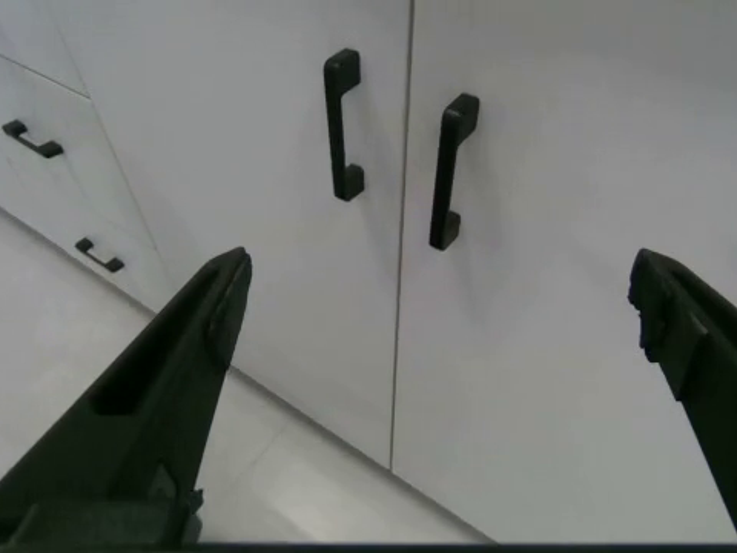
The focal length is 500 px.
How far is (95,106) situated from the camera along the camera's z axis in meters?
0.554

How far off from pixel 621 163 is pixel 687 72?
0.051 m

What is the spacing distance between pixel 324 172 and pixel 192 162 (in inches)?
7.10

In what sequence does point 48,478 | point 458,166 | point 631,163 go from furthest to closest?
point 458,166 > point 631,163 > point 48,478

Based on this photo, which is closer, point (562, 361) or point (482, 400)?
point (562, 361)

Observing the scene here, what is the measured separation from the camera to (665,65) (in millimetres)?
201

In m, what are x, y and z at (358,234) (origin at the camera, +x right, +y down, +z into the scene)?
(-0.008, -0.034, 0.409)

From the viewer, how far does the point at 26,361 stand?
3.188 ft

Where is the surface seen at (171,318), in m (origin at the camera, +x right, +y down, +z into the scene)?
(-0.039, 0.008, 0.101)

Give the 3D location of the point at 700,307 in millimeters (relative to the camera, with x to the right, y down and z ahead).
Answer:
(65, 6, 93)

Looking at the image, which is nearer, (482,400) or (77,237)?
(482,400)

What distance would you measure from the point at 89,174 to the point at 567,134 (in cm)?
64.7

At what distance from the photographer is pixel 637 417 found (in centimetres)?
33.9

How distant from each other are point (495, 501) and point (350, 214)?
381 mm

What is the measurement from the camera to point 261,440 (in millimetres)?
848

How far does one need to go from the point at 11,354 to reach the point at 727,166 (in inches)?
45.36

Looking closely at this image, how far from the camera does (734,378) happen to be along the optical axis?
0.255 feet

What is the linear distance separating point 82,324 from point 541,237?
984 millimetres

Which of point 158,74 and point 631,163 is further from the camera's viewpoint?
point 158,74

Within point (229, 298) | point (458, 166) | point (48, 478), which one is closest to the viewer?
point (48, 478)

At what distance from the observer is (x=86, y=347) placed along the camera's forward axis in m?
0.982

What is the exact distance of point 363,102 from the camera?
31.9 cm

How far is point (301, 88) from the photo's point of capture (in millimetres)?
345
